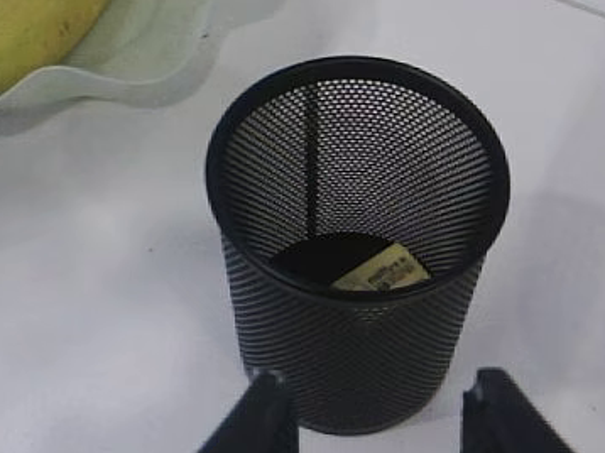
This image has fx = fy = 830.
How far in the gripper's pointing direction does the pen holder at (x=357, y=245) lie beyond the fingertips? roughly 0.190 metres
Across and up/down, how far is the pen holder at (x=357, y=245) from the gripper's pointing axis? 0.005 metres left, 0.069 metres down
